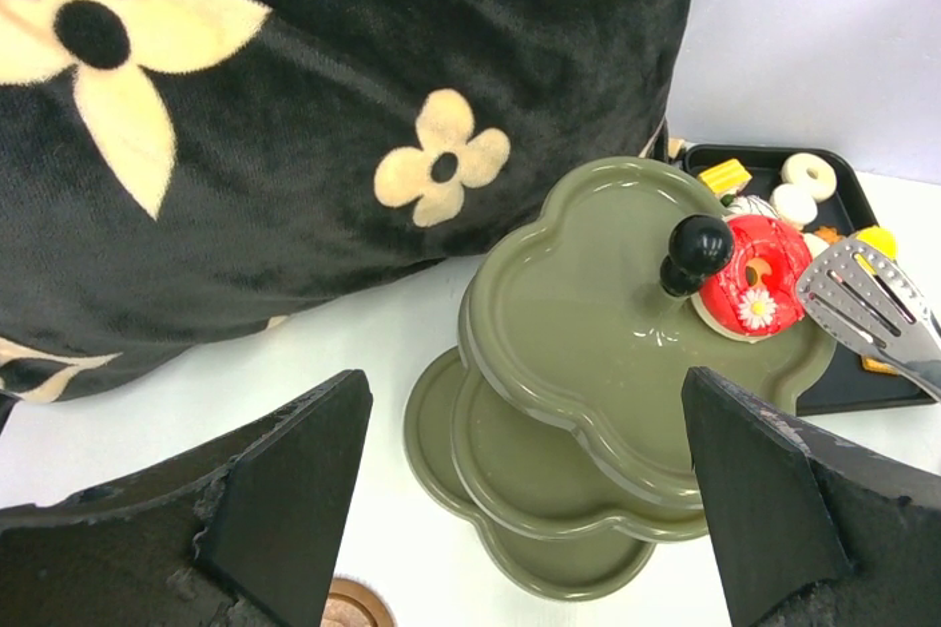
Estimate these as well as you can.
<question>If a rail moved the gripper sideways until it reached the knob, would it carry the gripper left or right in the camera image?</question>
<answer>Right</answer>
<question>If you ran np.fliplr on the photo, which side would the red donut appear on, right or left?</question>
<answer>Left</answer>
